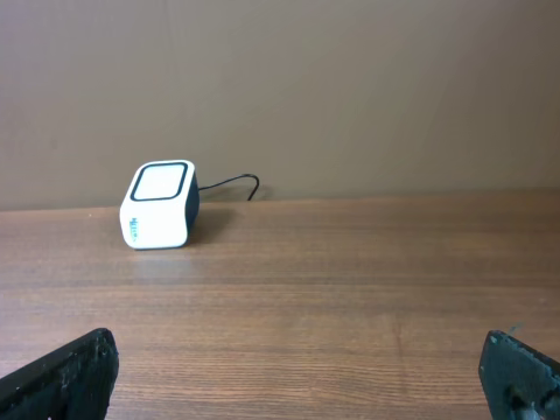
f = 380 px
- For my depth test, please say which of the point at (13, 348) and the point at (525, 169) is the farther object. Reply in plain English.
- That's the point at (525, 169).
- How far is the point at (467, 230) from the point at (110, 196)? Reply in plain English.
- Approximately 58.2 cm.
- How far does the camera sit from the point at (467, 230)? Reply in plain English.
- Around 49.2 cm.
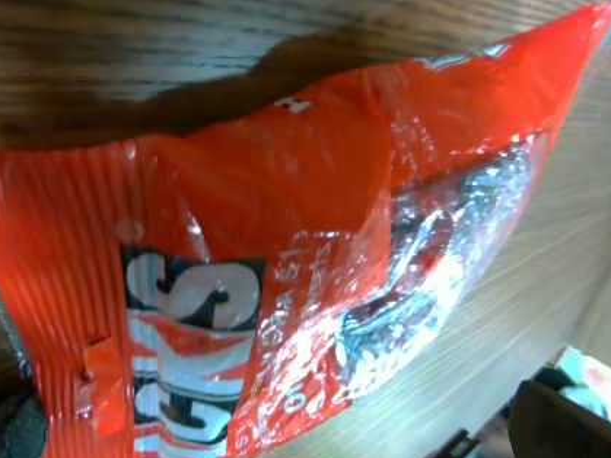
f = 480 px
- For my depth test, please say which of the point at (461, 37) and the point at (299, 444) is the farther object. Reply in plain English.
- That's the point at (299, 444).
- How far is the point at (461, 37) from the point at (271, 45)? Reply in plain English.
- Approximately 7.6 cm.
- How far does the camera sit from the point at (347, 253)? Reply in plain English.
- Around 8.0 cm.
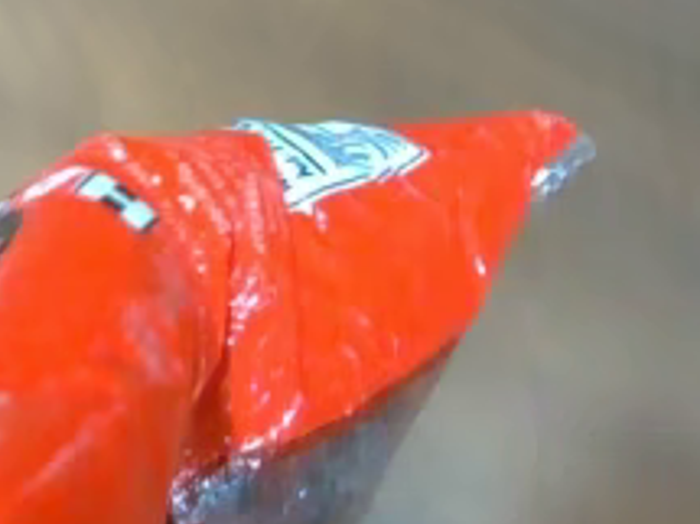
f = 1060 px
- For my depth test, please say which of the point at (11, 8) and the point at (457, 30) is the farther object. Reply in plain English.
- That's the point at (457, 30).
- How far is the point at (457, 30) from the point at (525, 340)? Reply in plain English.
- Approximately 8.8 cm.
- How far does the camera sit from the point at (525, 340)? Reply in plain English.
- Around 31.3 cm.
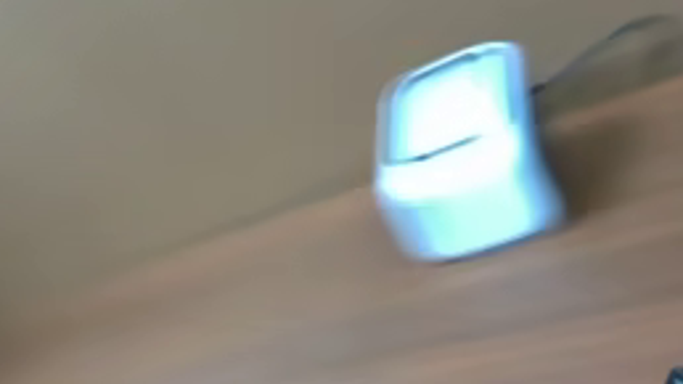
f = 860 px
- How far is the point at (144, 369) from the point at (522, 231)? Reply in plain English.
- Approximately 31.2 cm.
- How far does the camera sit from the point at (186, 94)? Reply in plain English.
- Around 76.4 cm.
